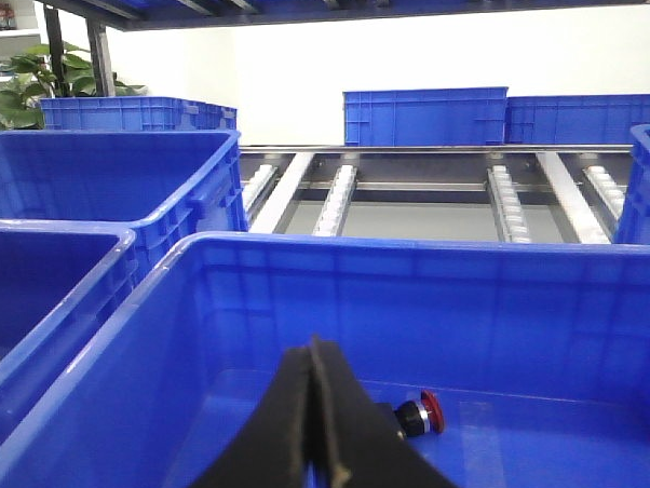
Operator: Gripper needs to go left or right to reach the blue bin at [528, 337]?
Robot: For the blue bin at [528, 337], it's right.
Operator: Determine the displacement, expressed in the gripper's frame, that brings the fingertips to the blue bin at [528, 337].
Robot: Go 190 millimeters right, 165 millimeters down and 293 millimeters forward.
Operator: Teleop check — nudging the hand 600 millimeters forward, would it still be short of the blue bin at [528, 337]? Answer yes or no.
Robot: No
